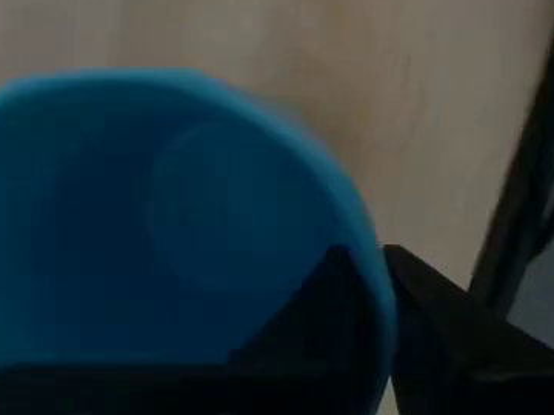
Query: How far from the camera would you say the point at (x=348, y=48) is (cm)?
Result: 17.1 cm
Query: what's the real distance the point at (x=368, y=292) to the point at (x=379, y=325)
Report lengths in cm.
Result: 0.6 cm
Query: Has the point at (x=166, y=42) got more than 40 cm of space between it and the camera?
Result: No
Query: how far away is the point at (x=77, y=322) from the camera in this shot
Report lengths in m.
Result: 0.128 m
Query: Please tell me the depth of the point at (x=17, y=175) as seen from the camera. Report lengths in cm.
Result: 10.8 cm
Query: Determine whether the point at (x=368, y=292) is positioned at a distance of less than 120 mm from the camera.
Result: Yes
